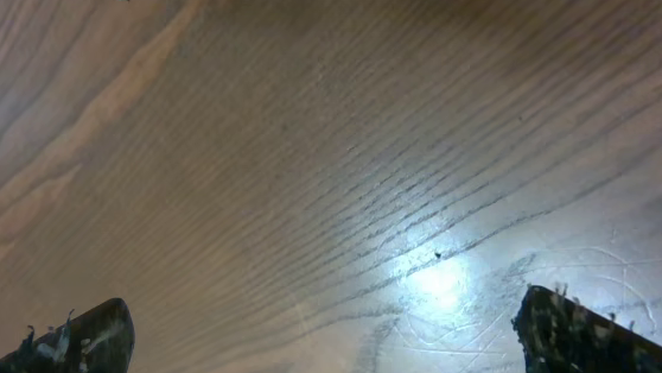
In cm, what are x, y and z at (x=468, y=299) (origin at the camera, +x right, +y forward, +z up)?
(6.9, 19.7, -5.8)

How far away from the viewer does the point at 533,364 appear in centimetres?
9.1

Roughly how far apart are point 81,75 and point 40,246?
142 millimetres

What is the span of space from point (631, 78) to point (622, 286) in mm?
90

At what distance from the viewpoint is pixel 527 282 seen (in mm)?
186

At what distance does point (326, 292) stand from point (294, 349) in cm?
5.0

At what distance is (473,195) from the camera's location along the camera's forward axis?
180mm

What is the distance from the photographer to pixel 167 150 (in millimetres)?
218

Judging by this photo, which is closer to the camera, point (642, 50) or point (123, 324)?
point (123, 324)

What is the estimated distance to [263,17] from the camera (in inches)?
7.11

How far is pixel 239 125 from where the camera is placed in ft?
0.659

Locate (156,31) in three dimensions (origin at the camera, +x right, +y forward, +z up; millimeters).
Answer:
(-91, 197, 81)

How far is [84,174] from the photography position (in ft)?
0.789

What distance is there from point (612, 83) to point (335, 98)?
11.1cm

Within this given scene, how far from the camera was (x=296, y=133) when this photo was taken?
19.4 cm

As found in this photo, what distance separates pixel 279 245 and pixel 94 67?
146mm

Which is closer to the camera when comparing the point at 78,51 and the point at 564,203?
the point at 564,203

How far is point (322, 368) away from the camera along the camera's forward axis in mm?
237

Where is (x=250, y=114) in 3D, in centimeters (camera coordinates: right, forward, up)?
(-4.1, 19.8, 3.7)

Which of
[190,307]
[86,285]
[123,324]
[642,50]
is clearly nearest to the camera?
[123,324]

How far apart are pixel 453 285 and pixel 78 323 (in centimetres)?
16.7

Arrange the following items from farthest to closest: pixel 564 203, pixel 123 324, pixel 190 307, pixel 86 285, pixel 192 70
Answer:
pixel 86 285
pixel 190 307
pixel 192 70
pixel 564 203
pixel 123 324

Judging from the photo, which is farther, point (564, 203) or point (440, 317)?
point (440, 317)
